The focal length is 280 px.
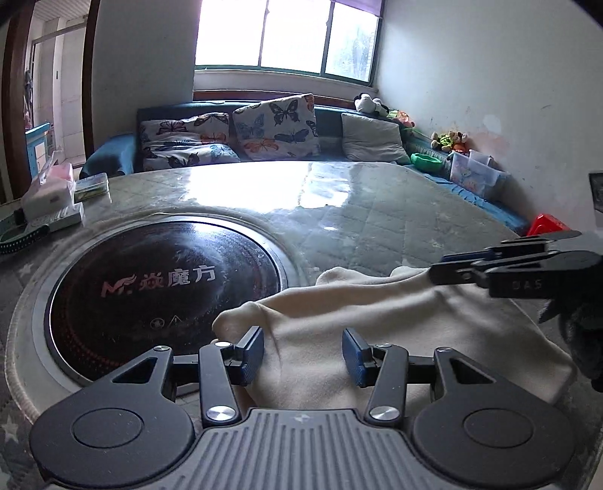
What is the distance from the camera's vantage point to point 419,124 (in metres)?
2.40

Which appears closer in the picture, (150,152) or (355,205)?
(355,205)

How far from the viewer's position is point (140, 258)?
256 mm

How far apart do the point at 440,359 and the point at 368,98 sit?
2648 mm

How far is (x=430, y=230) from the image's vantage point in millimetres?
388

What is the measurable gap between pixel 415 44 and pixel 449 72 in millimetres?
593

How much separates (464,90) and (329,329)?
2662 mm

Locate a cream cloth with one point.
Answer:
(377,324)

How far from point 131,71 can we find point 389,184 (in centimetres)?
197.6

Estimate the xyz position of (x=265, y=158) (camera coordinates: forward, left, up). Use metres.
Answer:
(1.765, 0.258, 0.716)

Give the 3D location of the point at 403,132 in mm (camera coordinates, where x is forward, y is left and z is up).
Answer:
(2318, -948, 1265)

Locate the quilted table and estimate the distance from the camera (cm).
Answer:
(377, 211), 41.4 cm

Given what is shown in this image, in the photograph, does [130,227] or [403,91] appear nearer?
[130,227]

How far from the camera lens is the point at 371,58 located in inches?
102.33

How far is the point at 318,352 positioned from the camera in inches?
6.35

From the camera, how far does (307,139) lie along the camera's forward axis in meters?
1.93

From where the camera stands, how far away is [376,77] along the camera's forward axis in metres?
2.71

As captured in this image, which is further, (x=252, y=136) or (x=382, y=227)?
(x=252, y=136)

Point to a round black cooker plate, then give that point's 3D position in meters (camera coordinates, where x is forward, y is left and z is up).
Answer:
[162, 290], at (0.225, 0.125, -0.022)

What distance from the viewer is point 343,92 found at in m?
2.67
